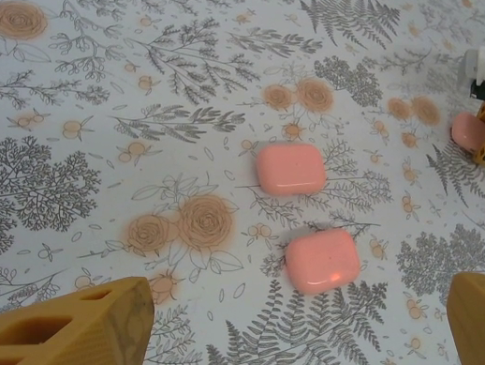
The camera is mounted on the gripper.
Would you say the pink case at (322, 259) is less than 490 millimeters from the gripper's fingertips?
Yes.

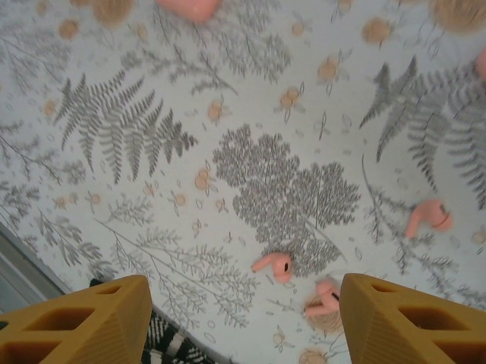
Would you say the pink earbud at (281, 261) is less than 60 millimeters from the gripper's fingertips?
No.

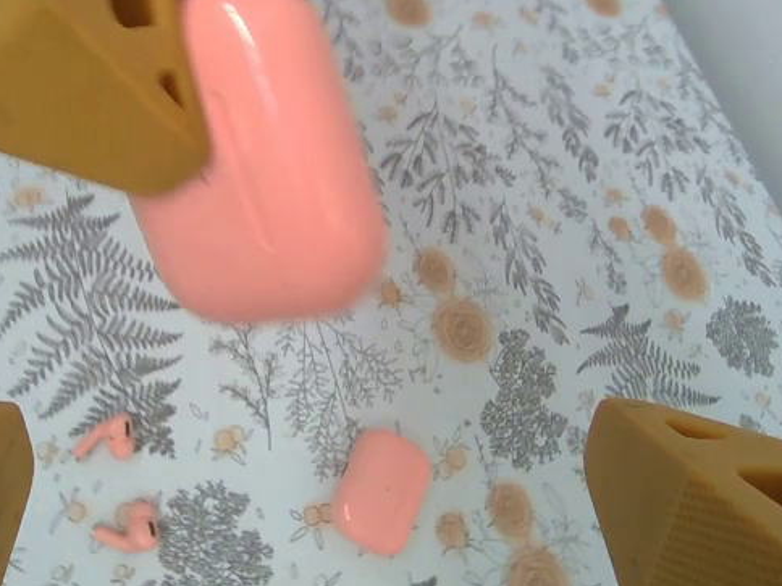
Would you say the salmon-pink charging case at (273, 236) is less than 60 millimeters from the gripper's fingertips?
Yes.

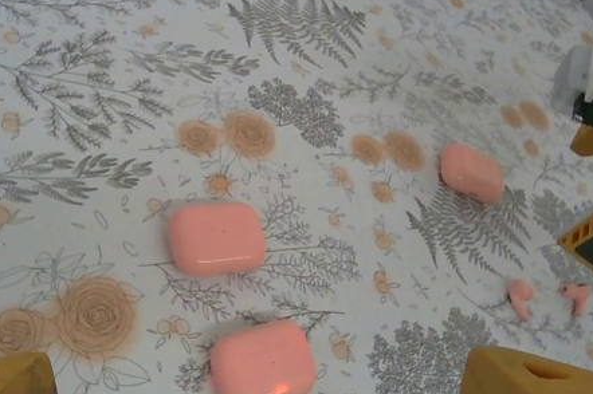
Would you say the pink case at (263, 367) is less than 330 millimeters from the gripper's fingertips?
Yes.

